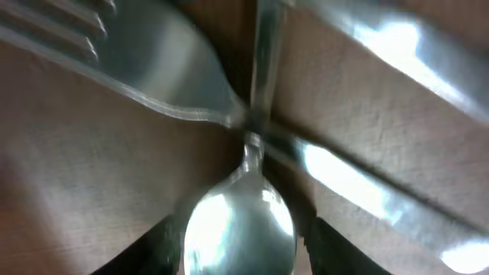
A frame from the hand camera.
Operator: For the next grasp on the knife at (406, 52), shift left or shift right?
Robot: right
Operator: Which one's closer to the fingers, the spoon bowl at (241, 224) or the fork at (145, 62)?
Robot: spoon bowl
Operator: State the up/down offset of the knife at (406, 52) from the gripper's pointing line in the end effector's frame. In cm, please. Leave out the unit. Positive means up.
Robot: 6.4
